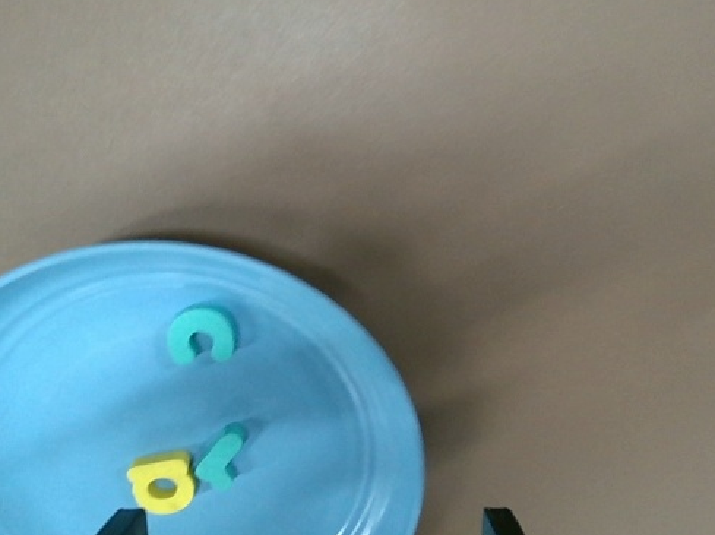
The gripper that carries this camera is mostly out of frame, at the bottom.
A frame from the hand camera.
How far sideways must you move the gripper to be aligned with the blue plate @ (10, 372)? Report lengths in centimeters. left 12 cm
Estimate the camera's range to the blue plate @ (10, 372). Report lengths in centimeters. 21 cm
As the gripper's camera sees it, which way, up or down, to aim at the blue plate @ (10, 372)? up
